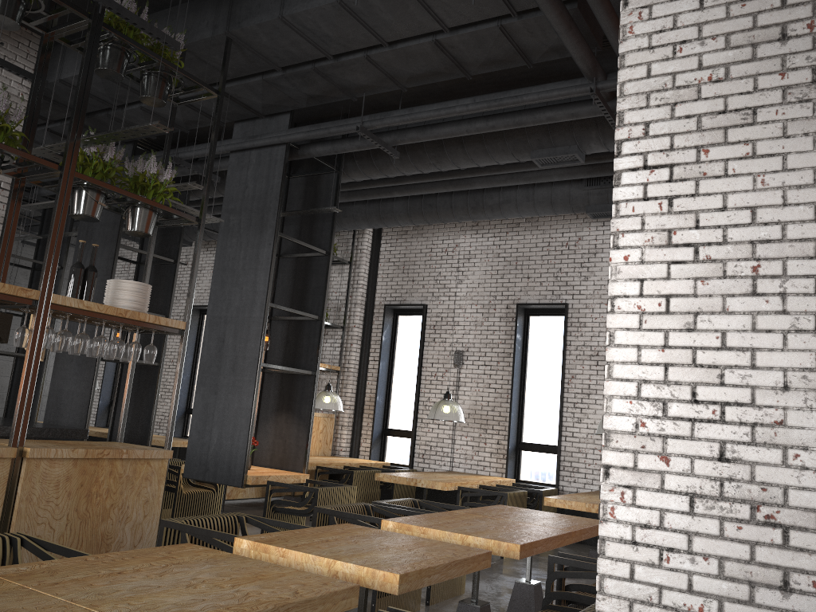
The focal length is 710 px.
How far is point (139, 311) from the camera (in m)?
5.479
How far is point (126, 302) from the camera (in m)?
5.490
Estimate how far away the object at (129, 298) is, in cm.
551.2
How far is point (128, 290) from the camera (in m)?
5.502
